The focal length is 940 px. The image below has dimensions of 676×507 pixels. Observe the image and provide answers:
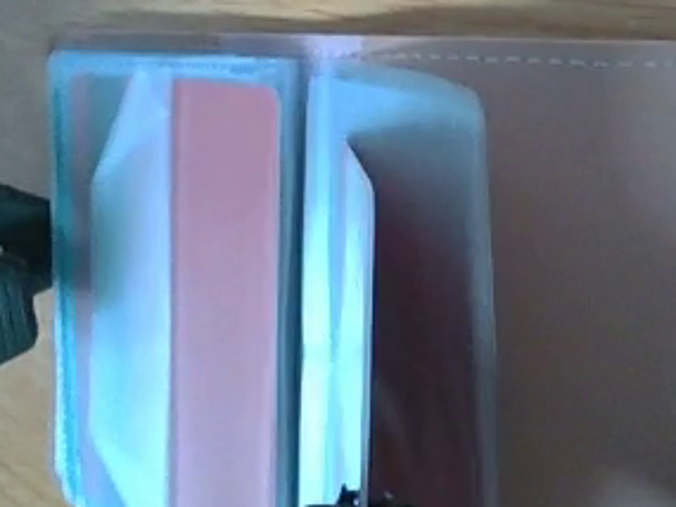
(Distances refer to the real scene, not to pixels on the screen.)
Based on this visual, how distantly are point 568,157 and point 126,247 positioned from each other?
91 millimetres

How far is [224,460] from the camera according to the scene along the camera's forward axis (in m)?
0.161

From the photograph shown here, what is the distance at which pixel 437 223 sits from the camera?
0.121 m

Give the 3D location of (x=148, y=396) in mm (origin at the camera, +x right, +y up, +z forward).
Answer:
(-35, -27, 175)

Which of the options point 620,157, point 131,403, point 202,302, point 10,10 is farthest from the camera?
point 10,10

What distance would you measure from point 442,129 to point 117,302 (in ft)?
0.280

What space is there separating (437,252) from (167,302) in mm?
63

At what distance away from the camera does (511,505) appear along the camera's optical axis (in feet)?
0.396

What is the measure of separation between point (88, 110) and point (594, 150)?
0.109 meters

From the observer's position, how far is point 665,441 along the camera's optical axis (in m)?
0.107

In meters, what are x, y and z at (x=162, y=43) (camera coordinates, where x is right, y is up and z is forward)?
(-0.034, 0.041, 0.179)

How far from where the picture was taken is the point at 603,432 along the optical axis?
0.112m

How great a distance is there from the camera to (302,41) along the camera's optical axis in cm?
14.8

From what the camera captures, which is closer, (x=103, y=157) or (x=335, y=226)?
(x=335, y=226)

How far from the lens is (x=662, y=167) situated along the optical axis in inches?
4.09

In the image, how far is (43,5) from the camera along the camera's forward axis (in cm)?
21.0

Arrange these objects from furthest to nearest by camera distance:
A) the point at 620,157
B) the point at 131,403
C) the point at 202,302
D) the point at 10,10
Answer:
the point at 10,10 → the point at 131,403 → the point at 202,302 → the point at 620,157

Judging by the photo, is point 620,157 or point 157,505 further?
point 157,505

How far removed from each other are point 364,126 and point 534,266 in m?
0.031

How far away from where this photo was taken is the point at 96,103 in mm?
180

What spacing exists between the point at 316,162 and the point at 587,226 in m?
0.045

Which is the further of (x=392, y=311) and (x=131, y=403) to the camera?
(x=131, y=403)

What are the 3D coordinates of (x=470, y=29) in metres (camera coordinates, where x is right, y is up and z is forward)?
(0.018, 0.031, 0.126)
